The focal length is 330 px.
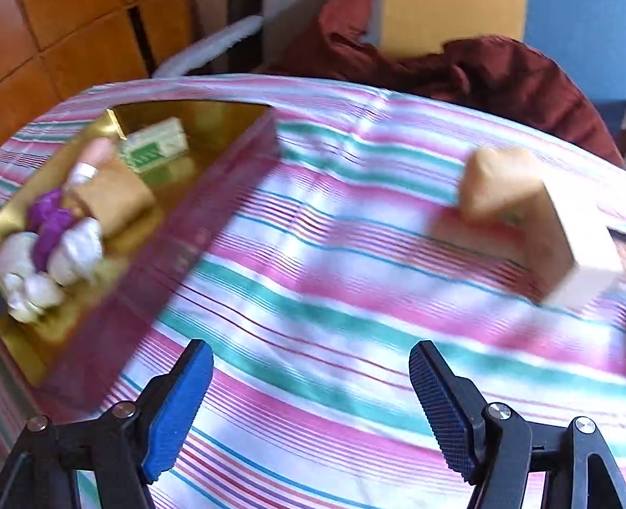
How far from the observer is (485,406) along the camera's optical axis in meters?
0.071

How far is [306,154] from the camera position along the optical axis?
291 mm

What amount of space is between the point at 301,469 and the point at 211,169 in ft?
0.617

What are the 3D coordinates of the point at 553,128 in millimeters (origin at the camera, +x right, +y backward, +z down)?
(394, -395, -206)

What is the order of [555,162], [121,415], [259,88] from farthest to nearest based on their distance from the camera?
[259,88]
[555,162]
[121,415]

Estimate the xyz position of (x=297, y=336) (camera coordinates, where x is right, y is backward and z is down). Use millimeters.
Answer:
(-9, -189, 49)

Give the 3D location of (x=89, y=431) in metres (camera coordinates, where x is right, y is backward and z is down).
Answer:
(-0.058, -0.060, 0.046)

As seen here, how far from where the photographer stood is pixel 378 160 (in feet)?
0.933

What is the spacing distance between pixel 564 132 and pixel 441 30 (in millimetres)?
472

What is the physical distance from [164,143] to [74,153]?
158 millimetres

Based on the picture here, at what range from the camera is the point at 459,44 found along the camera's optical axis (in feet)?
1.378

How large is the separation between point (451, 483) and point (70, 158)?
1.594 ft

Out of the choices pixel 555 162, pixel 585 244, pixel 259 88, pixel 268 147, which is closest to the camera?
pixel 585 244

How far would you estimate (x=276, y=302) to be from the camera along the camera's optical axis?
0.671 ft

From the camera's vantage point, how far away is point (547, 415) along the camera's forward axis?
142 millimetres

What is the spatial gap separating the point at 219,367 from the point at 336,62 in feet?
1.993

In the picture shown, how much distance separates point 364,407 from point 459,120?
12.67 inches

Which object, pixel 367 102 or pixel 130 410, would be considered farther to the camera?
pixel 367 102

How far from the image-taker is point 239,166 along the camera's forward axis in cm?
22.8

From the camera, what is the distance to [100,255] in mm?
204

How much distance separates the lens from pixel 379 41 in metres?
0.741

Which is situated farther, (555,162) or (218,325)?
(555,162)

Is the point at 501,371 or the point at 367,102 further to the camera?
the point at 367,102
